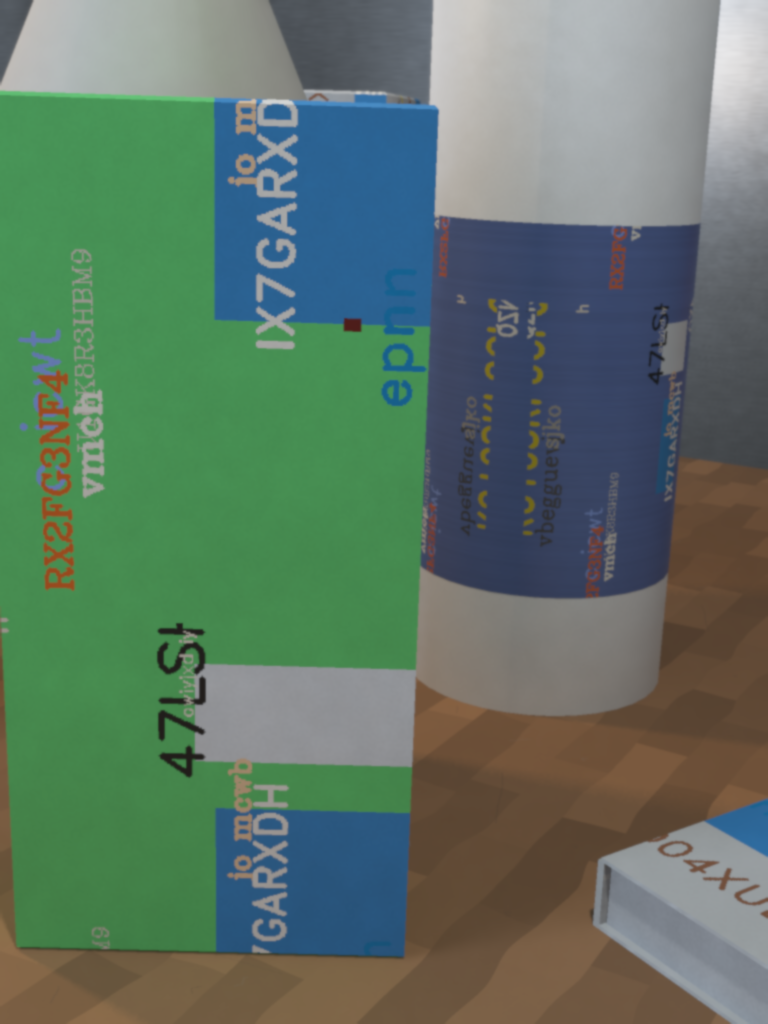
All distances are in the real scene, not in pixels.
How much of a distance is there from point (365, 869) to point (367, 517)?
0.264 ft

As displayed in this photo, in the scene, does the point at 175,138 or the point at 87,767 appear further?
the point at 87,767

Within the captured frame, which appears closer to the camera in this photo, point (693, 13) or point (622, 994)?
point (622, 994)

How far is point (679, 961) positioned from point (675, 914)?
1.1cm

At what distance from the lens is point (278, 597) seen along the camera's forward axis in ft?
0.915

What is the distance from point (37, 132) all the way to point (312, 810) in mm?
150

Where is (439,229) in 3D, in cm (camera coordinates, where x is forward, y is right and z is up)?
(41.7, 1.7, 8.8)

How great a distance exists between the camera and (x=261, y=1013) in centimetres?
28.2

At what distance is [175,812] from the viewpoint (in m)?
0.292

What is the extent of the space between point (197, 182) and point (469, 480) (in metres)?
0.185

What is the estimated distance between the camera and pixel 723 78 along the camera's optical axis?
2529mm

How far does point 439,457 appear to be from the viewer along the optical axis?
0.431 metres

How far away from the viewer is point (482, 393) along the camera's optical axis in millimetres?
413

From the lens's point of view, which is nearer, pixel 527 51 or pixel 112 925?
pixel 112 925

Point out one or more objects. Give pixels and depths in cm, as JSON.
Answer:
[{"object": "box", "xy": [212, 516], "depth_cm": 27.4}]

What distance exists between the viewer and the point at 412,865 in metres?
0.341

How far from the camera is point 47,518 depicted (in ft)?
0.899

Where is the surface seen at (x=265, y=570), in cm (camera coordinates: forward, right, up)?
(27.7, -2.4, -1.2)
